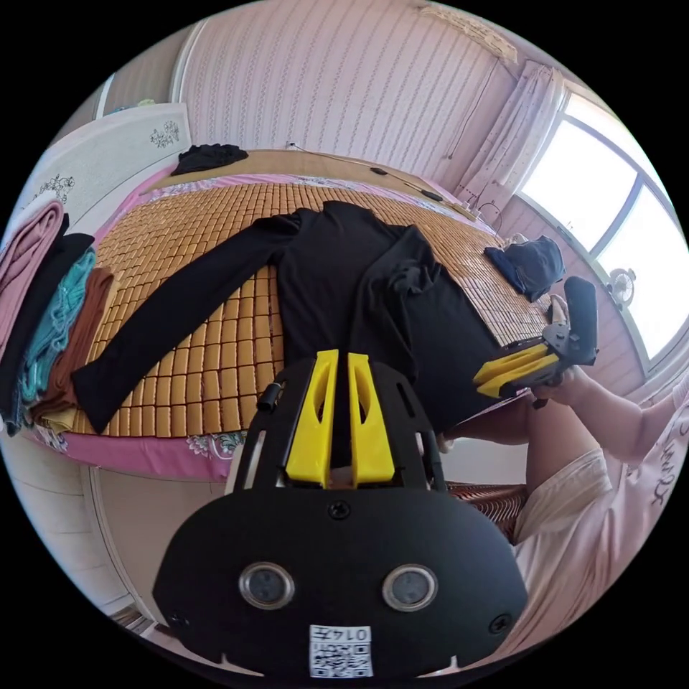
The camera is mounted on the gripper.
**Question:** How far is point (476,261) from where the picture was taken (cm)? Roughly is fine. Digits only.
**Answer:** 66

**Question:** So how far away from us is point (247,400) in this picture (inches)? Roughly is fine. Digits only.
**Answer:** 9

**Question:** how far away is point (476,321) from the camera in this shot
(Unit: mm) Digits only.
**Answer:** 438

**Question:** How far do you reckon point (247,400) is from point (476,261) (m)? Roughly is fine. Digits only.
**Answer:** 0.88

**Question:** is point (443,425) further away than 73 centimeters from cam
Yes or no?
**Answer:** No

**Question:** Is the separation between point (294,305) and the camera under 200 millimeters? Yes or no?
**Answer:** No

